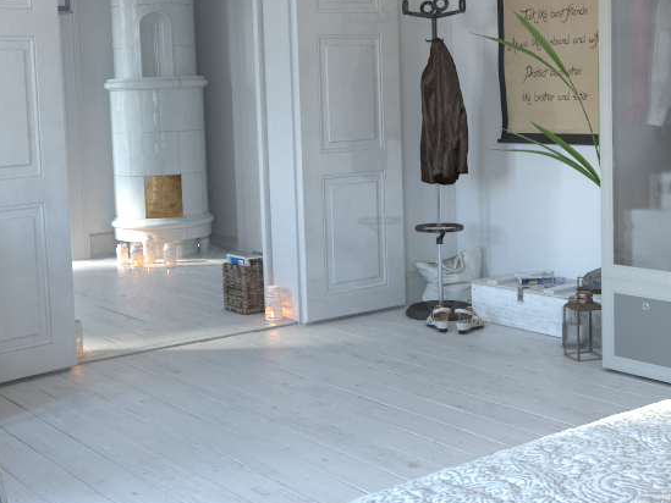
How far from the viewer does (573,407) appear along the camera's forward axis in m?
4.12

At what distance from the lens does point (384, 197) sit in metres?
5.83

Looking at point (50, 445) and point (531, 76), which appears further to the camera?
point (531, 76)

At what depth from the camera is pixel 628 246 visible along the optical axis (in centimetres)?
690

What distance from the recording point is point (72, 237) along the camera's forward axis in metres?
8.02

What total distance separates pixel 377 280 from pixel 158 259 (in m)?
2.60

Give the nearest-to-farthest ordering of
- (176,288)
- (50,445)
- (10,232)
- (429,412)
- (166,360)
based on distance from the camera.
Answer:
(50,445) → (429,412) → (10,232) → (166,360) → (176,288)

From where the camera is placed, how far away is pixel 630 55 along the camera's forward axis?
6.86 metres

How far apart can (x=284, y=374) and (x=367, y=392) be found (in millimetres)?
467

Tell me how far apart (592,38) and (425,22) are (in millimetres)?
1032

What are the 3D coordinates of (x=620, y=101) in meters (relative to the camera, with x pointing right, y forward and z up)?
(1.79, 6.92, 0.95)

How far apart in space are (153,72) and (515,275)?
3.50 meters

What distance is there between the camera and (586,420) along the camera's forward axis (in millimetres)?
3952

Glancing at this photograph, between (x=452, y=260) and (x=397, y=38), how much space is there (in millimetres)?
1274

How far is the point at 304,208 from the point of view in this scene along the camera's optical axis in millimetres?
5513

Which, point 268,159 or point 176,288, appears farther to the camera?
point 176,288

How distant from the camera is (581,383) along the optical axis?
4429mm

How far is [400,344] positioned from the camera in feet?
16.9

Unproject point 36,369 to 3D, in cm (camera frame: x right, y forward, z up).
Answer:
(-130, 469, -51)

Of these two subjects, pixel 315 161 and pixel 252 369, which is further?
pixel 315 161

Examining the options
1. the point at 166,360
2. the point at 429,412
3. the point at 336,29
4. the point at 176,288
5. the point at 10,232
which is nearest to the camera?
the point at 429,412

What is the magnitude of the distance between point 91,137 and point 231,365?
12.4ft

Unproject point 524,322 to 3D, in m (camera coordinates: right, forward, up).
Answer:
(0.92, 5.39, -0.35)
